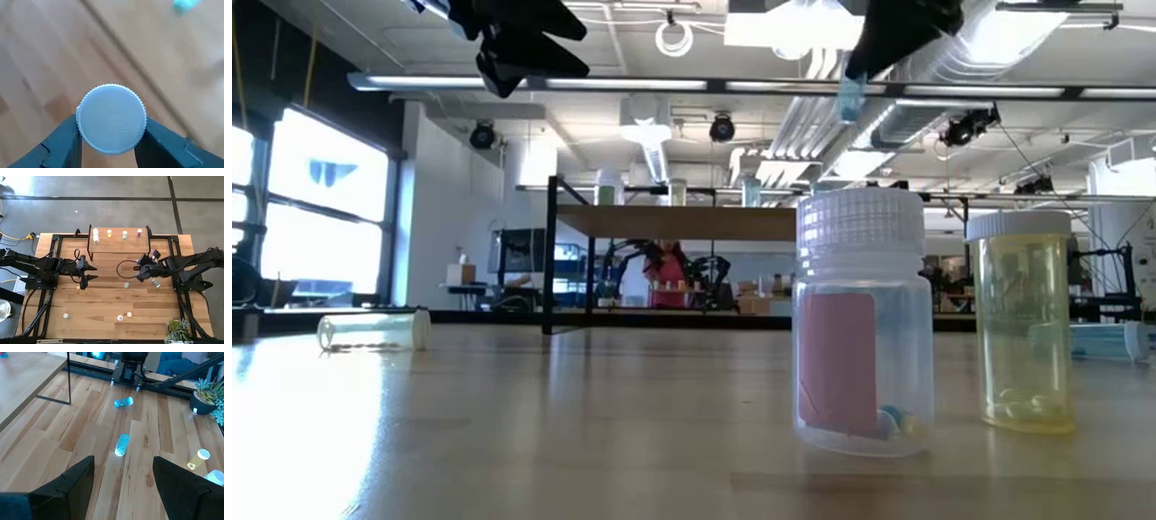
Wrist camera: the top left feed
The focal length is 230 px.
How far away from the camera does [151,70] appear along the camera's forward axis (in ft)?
0.830

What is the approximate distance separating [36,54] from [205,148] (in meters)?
0.284

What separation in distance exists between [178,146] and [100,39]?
0.380 meters

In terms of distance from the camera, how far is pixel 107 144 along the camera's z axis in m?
0.086

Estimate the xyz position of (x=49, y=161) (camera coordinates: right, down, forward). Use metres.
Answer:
(-0.017, 0.021, 0.061)

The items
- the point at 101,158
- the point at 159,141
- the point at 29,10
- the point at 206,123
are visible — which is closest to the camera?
the point at 159,141

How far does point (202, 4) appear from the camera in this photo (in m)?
0.334

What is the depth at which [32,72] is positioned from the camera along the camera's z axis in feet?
1.197

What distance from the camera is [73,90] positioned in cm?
37.6

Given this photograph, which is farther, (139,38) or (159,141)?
(139,38)

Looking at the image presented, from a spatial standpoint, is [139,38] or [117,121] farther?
[139,38]

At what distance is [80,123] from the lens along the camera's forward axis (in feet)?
0.283

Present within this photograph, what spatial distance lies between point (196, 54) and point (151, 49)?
0.191ft

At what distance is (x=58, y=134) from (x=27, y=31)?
0.354m

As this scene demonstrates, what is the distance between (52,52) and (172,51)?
0.208 meters

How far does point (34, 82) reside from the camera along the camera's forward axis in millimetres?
359

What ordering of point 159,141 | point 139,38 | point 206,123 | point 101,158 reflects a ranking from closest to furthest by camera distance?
point 159,141 → point 206,123 → point 139,38 → point 101,158

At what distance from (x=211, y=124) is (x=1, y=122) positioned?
0.878 feet

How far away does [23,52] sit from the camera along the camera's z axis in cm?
37.3

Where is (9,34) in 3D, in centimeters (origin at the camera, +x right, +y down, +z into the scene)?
(-17.4, -8.5, 37.8)

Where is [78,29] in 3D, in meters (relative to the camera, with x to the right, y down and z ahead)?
(-0.063, -0.101, 0.431)

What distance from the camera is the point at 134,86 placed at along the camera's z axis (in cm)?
42.0

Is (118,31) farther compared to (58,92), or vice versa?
(58,92)
